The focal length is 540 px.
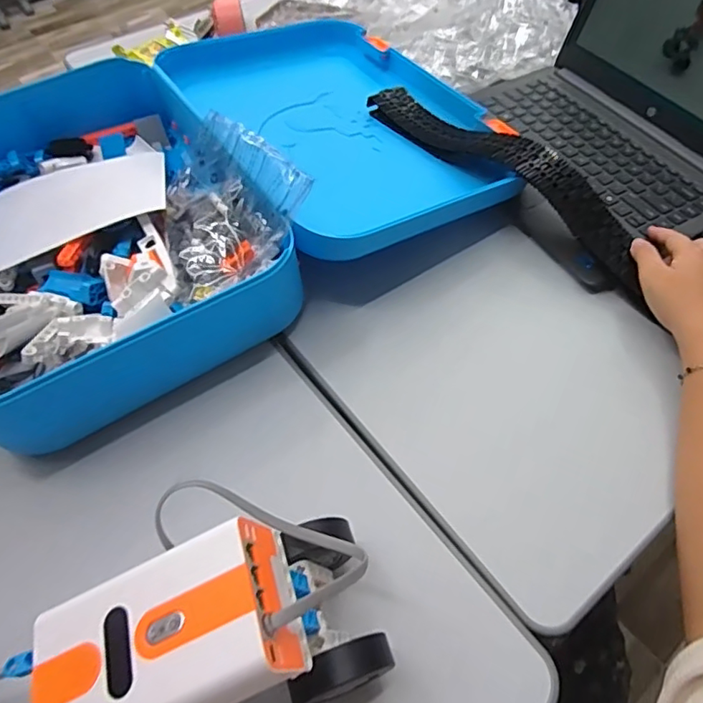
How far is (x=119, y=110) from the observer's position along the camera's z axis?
61.7 cm

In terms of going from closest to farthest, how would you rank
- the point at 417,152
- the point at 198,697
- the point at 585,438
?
the point at 198,697
the point at 585,438
the point at 417,152

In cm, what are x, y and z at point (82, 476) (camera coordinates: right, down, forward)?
(-21.0, 9.8, 44.0)

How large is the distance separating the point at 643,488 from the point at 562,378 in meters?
0.106

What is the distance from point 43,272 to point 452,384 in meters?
0.387

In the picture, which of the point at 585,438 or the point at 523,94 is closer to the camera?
the point at 585,438

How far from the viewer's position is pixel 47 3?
216.9 centimetres

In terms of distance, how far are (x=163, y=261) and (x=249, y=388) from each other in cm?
13.7

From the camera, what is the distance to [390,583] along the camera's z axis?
36.6cm

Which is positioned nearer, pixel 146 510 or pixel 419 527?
pixel 419 527

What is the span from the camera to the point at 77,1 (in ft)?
7.214

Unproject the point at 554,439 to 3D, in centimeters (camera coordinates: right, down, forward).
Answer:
(16.3, 7.0, 42.1)

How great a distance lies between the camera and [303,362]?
0.469 m

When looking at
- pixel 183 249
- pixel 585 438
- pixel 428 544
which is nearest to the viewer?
pixel 428 544

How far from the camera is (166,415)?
1.490 ft

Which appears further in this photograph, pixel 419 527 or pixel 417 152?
pixel 417 152

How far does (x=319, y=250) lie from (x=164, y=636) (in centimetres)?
29.9

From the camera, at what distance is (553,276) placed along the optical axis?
499 millimetres

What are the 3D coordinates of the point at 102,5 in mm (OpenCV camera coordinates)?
(-1000, -1403, 2183)

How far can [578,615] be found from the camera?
34.3cm

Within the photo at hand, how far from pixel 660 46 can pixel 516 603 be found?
0.590 meters

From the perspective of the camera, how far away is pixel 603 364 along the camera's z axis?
0.440 metres

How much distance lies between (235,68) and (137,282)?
35.2 centimetres
